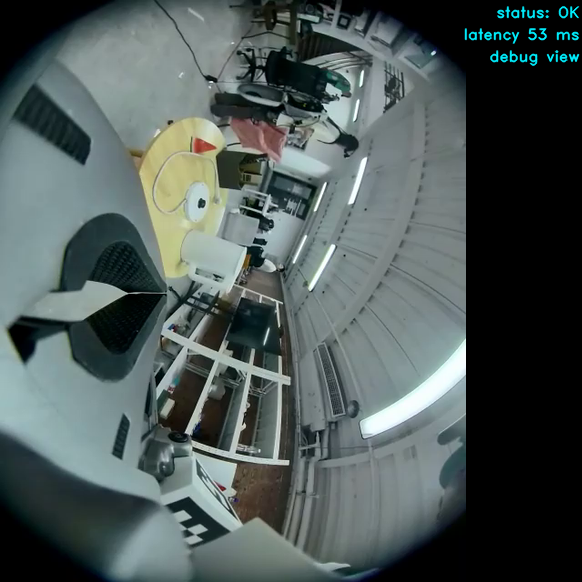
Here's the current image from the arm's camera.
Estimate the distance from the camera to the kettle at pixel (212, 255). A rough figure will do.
Roughly 0.5 m from the viewpoint.
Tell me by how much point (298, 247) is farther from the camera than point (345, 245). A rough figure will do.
Around 2.6 m, I think.
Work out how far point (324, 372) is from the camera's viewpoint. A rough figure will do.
About 1.7 m from the camera.
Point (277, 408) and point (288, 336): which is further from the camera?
Looks like point (288, 336).
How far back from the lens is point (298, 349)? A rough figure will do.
I'd estimate 2.9 m.
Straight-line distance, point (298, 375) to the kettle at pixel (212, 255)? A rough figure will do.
It's about 2.8 m.
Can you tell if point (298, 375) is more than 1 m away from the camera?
Yes
